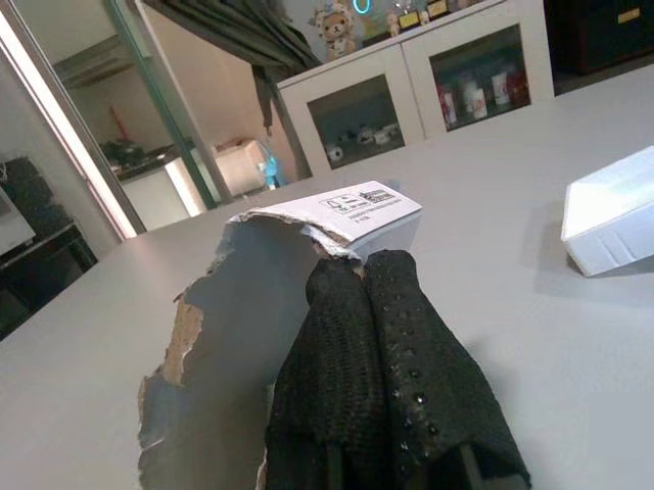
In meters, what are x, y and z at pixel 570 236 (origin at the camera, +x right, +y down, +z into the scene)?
(0.152, -0.005, 0.258)

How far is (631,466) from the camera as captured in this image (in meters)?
0.173

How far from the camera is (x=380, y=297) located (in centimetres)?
7.8

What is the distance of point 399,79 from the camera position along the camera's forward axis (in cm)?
112.1

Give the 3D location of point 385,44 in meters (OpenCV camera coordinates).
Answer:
(0.151, -0.523, 1.085)

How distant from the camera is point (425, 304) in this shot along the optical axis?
7.7cm

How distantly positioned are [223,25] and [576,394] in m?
1.493

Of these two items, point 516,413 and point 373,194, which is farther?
point 516,413

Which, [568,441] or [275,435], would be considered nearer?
[275,435]

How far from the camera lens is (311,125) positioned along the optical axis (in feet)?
3.939

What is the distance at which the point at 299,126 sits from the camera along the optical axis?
1.205 meters

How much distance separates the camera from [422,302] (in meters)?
0.077

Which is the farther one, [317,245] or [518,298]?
[518,298]

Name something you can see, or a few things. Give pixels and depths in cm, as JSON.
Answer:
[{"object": "white printed label", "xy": [360, 204], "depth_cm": 13.3}]

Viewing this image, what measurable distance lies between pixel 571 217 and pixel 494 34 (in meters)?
0.972

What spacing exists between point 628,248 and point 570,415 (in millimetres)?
110

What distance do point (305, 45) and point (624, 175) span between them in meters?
1.297

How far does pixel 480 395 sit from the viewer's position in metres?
0.062
